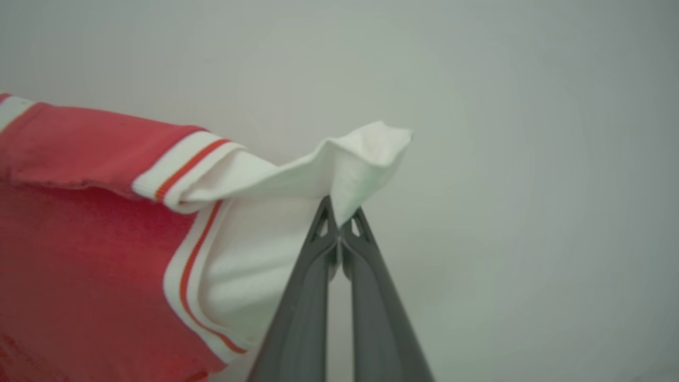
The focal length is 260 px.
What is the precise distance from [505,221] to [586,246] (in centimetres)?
9.2

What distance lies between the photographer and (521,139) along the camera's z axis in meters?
0.22

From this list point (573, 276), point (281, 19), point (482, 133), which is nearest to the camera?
point (281, 19)

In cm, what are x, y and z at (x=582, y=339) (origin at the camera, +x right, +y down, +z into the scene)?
(28.5, 17.6, 28.5)

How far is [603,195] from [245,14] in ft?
1.14

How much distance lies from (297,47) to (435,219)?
0.19m

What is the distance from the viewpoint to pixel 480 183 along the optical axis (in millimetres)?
232

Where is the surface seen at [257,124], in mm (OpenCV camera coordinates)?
(-70, -55, 225)

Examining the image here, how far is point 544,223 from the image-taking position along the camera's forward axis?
241 millimetres

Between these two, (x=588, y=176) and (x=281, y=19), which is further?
(x=588, y=176)

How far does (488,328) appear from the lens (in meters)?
0.28

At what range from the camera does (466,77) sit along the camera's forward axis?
20.0 centimetres

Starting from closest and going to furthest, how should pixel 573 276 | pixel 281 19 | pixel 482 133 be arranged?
pixel 281 19 < pixel 482 133 < pixel 573 276

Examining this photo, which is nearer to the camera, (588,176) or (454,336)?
(588,176)

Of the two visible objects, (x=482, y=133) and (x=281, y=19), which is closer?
(x=281, y=19)

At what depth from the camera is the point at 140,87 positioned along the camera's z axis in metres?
0.22

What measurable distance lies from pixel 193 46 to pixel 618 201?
402 mm

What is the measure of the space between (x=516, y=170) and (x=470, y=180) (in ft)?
0.14

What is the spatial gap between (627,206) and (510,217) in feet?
0.37

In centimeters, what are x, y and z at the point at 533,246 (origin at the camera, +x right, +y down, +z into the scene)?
(19.2, 5.8, 24.9)

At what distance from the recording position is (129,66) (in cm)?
21.3

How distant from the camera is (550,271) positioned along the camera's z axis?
258 mm

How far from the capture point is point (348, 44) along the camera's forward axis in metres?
0.20
